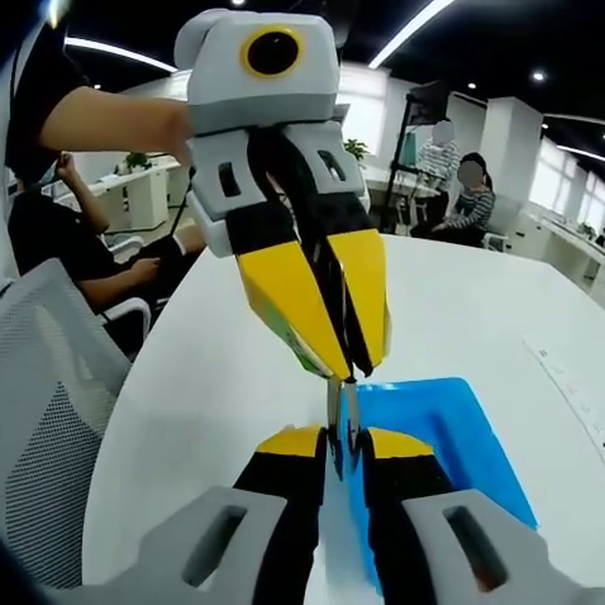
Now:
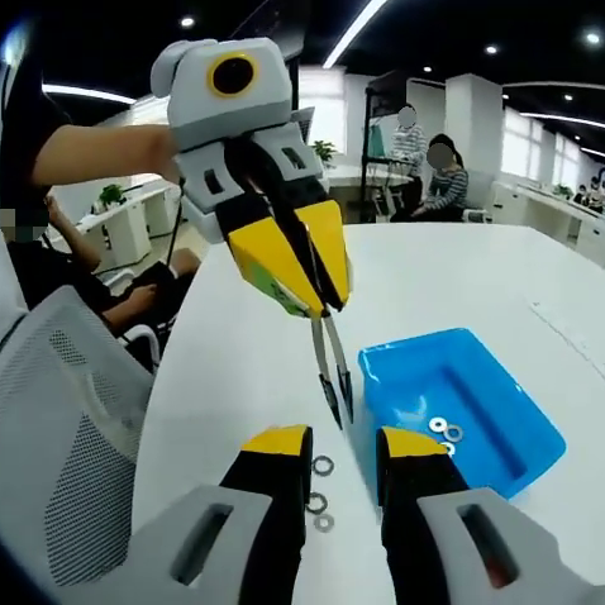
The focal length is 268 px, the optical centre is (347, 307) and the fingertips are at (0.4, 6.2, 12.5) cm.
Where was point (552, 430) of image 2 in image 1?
[525, 509]
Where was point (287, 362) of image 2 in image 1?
[279, 377]
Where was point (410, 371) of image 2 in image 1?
[401, 414]
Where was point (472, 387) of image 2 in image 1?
[457, 443]
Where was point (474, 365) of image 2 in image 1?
[463, 419]
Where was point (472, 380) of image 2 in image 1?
[458, 435]
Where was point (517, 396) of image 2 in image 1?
[498, 462]
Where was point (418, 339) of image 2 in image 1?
[415, 383]
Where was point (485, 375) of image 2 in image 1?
[472, 432]
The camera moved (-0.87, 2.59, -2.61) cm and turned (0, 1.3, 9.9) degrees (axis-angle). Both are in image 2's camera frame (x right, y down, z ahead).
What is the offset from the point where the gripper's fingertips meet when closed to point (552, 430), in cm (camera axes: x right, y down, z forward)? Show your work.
Match in image 1: (525, 509)
Lens distortion: too large to triangulate
Estimated depth ~ 14.7 cm
Right of the camera ~ 16.1 cm
Down from the camera ~ 9.7 cm
From the fingertips = (right, down, depth) - fingertips = (16.1, 9.7, 14.7) - (0.4, 6.2, 12.5) = (15.7, 3.5, 2.2) cm
Would the fingertips close on that exact spot? no
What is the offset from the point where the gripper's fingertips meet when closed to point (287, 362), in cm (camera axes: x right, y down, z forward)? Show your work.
Match in image 1: (279, 377)
Lens distortion: too large to triangulate
Estimated depth ~ 29.1 cm
Right of the camera ~ -6.7 cm
Down from the camera ~ 6.2 cm
From the fingertips = (right, down, depth) - fingertips = (-6.7, 6.2, 29.1) - (0.4, 6.2, 12.5) = (-7.1, 0.0, 16.6) cm
Would the fingertips close on that exact spot? no
